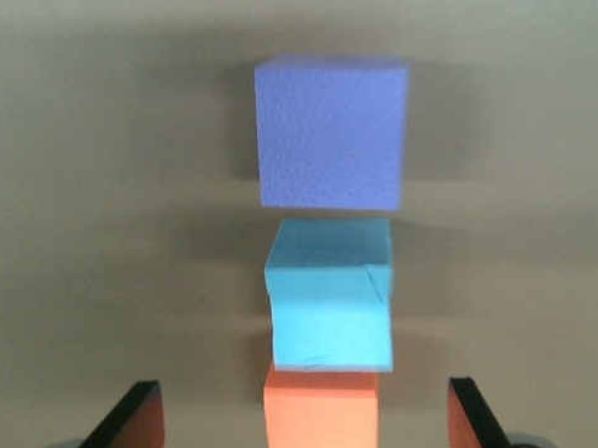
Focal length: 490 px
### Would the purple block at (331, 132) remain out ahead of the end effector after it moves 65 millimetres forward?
No.

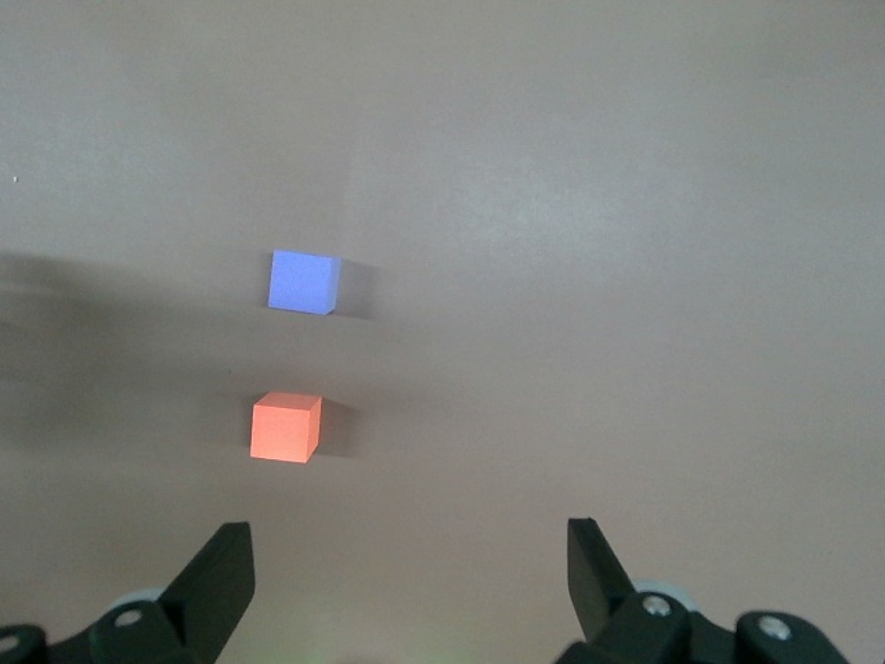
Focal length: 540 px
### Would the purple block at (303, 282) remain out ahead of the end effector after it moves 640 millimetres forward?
No.

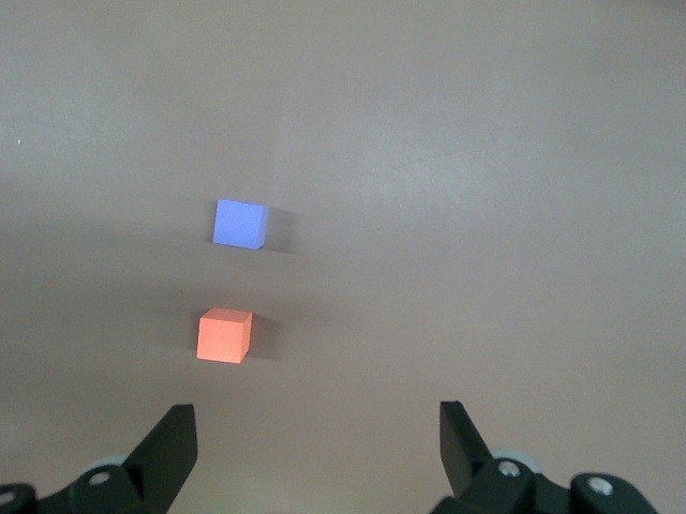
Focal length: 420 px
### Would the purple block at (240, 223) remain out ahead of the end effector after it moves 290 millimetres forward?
Yes.

